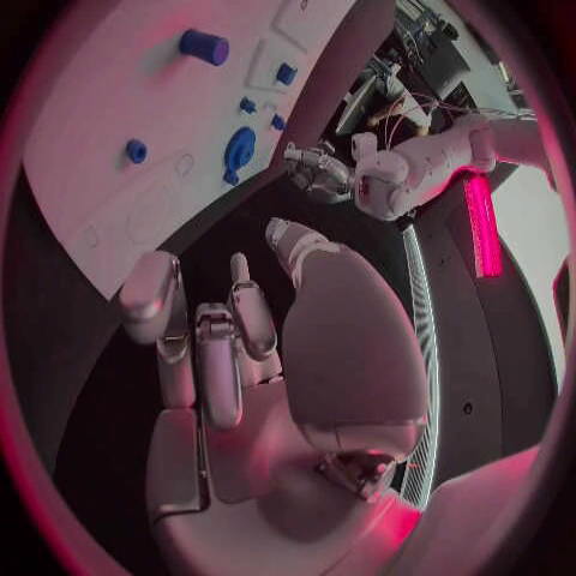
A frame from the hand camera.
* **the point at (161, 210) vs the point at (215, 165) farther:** the point at (215, 165)
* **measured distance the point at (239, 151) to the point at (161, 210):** 129 millimeters
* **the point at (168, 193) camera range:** 154 millimeters
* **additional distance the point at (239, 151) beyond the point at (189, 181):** 30 millimeters
